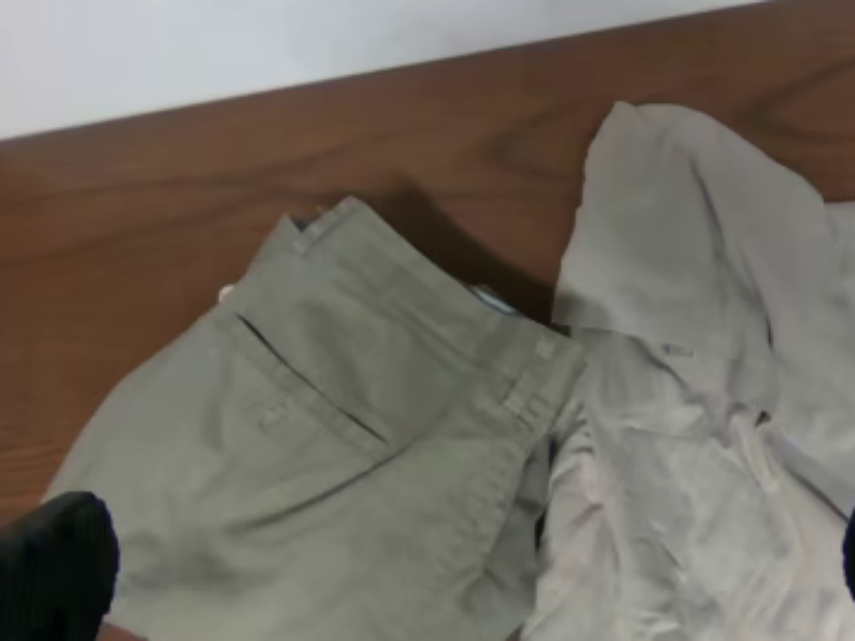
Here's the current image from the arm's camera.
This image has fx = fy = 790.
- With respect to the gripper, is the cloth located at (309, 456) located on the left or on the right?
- Left
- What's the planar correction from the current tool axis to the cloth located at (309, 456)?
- Left 0.094 metres, down 0.215 metres
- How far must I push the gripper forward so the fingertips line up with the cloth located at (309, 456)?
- About 0.263 metres
